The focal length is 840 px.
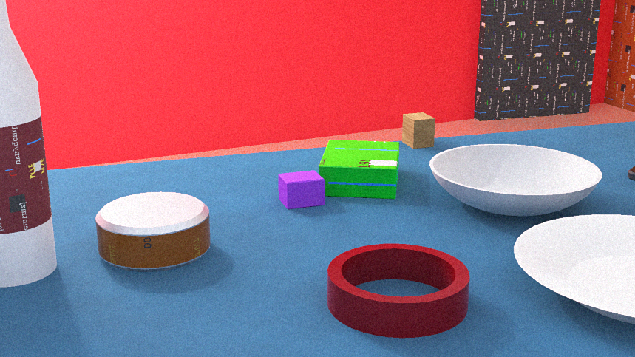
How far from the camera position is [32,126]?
574mm

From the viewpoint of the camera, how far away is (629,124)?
101.7 centimetres

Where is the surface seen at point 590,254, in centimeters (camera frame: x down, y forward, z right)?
(5.7, 63.2, 20.5)

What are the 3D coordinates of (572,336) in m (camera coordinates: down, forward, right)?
(0.099, 0.525, 0.159)

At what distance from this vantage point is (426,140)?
91.9 centimetres

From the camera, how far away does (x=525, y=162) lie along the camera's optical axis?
804 millimetres

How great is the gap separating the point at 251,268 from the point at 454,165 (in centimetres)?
26.0

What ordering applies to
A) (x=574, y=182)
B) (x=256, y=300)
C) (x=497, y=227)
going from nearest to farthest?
(x=256, y=300), (x=497, y=227), (x=574, y=182)

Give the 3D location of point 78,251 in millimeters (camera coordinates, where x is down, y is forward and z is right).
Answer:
(57, 650, -184)

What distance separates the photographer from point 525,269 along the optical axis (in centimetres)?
56.7

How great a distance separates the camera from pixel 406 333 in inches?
20.57

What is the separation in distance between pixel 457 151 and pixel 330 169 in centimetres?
12.9

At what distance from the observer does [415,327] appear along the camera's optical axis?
0.52 m

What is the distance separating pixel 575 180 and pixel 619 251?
0.14m

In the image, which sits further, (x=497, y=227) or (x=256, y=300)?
(x=497, y=227)

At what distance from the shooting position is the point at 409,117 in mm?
920

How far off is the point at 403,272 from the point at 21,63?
0.30 m

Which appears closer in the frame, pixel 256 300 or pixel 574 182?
pixel 256 300

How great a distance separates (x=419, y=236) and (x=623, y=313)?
0.673 feet

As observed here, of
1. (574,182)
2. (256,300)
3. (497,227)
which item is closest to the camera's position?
(256,300)

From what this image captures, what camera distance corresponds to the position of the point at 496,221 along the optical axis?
2.337ft

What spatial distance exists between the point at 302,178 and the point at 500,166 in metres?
0.20
